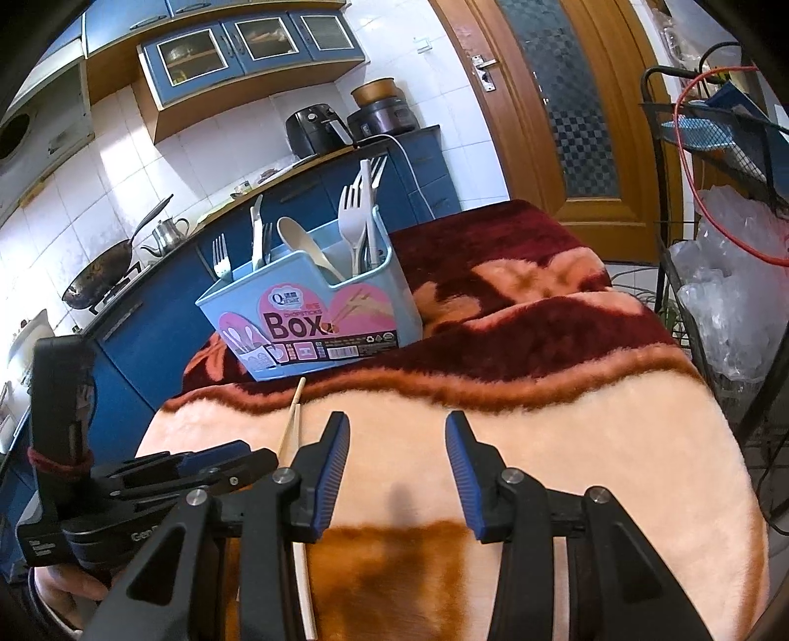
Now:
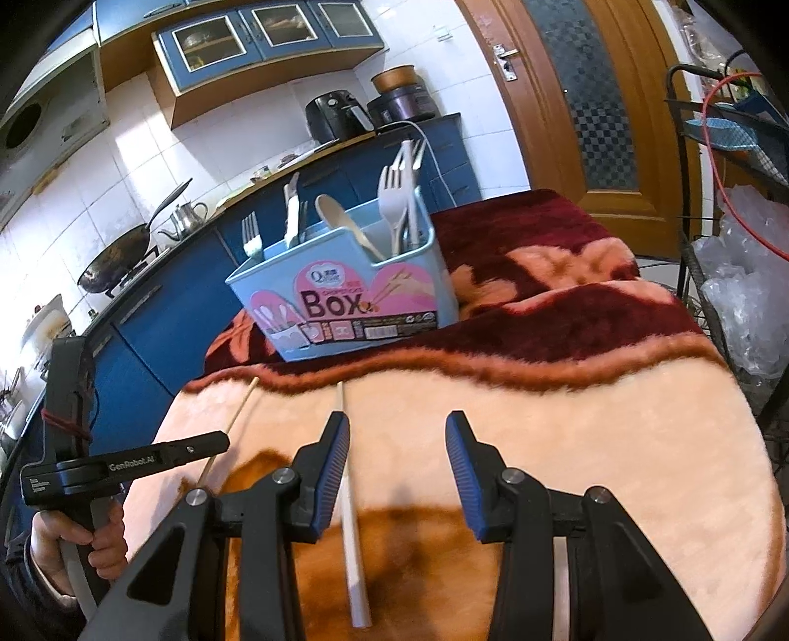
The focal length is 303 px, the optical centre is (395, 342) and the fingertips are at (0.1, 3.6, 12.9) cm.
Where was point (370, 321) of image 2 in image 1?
[331, 341]
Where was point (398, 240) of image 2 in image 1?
[358, 260]
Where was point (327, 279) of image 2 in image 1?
[287, 301]
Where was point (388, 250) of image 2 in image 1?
[348, 270]
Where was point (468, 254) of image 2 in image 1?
[440, 269]
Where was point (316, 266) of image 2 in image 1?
[277, 289]
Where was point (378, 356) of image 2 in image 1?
[340, 376]
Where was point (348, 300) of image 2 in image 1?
[309, 322]
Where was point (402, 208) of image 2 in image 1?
[361, 228]
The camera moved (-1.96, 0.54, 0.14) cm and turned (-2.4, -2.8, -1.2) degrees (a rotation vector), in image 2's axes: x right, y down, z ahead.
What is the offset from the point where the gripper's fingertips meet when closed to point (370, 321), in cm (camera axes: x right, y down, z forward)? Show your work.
Match in image 1: (331, 341)
Lens distortion: small
Without the rotation = (331, 341) rotated by (2.4, 2.8, 1.2) degrees = (346, 327)
Parallax in x = 346 - 370 = -24 px
Pixels from centre = 346 - 395 = -49 px
Depth = (focal length × move right - pixels from centre × move ahead) / parallax = (303 × (-1.96) - (-49) × 0.14) / (-24) = (-593.88 - (-6.86)) / (-24) = -587.02 / (-24) = 24.5 cm
Right of the camera = (x - centre x) × depth / focal length = (370 - 395) × 24.5 / 303 = -2.0 cm
Down from the camera = (y - centre y) × depth / focal length = (321 - 342) × 24.5 / 303 = -1.7 cm
Offset = (right, down, depth) - fingertips = (-2.0, -1.7, 24.5) - (0.1, 3.6, 12.9) = (-2.1, -5.3, 11.6) cm
Between the fingers? no
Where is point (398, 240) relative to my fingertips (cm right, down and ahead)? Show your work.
Match in image 1: (358, 260)
Lens distortion: small
Without the rotation = (358, 260) rotated by (2.4, 2.8, 1.2) degrees = (374, 246)
Parallax in x = 374 - 398 = -24 px
Pixels from centre = 374 - 395 = -21 px
Depth = (focal length × move right - pixels from centre × move ahead) / parallax = (303 × (-1.96) - (-21) × 0.14) / (-24) = (-593.88 - (-2.94)) / (-24) = -590.94 / (-24) = 24.6 cm
Right of the camera ≈ 0.3 cm
Down from the camera ≈ -8.6 cm
Offset = (right, down, depth) - fingertips = (0.3, -8.6, 24.6) - (0.1, 3.6, 12.9) = (0.2, -12.2, 11.7) cm
Between the fingers? no
